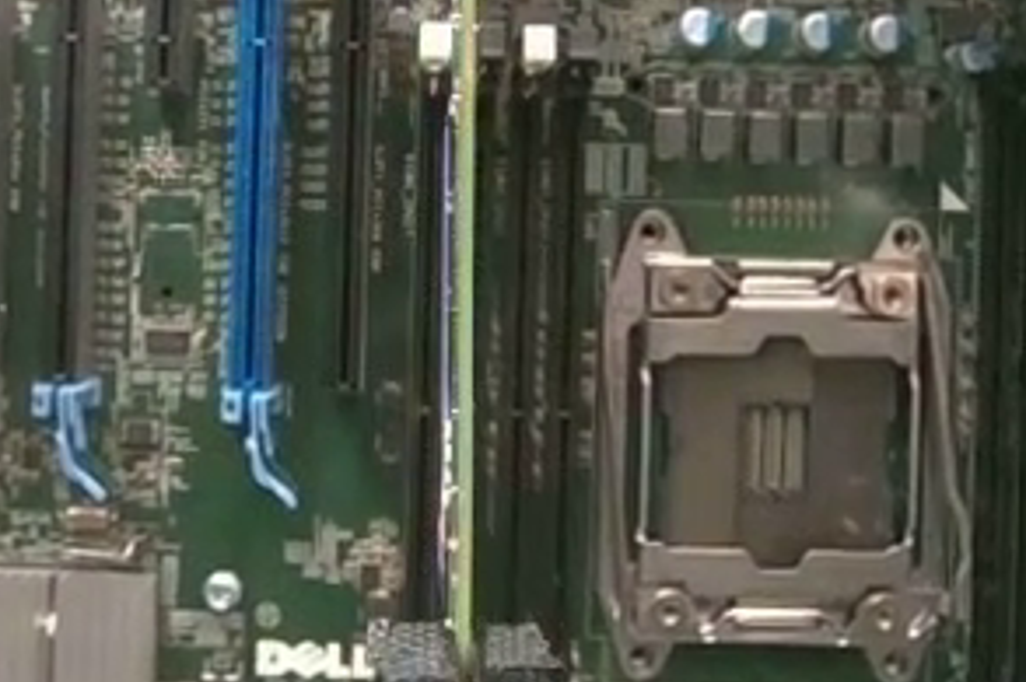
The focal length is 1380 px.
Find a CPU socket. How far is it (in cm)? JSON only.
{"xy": [782, 505], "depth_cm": 30.2}
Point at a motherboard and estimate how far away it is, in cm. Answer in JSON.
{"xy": [407, 208], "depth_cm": 30.6}
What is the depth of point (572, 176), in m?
0.303
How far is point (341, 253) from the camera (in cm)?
30.5
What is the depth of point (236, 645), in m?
0.305
